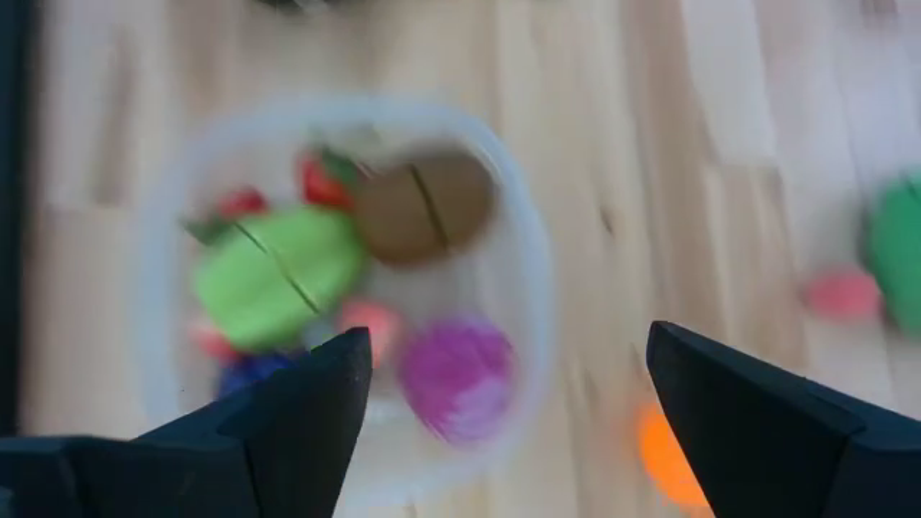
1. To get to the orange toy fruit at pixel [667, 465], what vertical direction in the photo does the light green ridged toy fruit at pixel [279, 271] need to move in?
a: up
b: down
b: down
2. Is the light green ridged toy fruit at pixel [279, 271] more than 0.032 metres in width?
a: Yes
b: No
a: Yes
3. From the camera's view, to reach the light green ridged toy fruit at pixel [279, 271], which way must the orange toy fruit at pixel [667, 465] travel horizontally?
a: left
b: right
a: left
